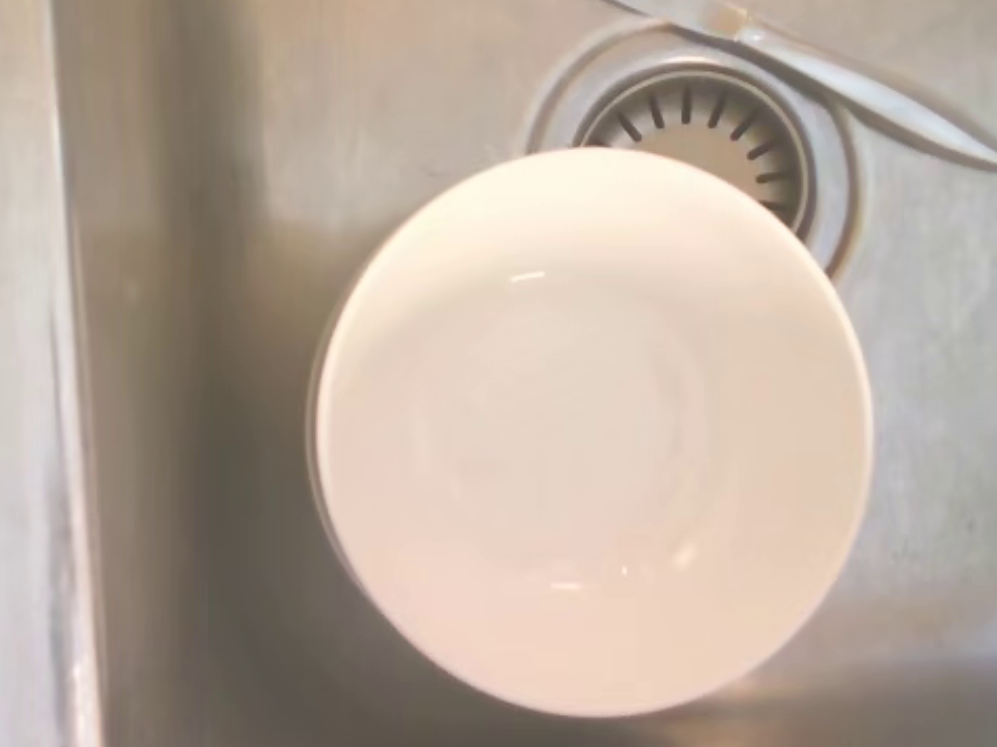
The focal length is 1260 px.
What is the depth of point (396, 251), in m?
0.335
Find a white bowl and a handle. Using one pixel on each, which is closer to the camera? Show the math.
White bowl: at (592, 398), depth ≈ 36.6 cm
Handle: at (892, 104), depth ≈ 43.8 cm
Compare the depths: 36.6 < 43.8
Answer: white bowl
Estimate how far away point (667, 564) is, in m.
0.357
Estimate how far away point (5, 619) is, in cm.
24.0
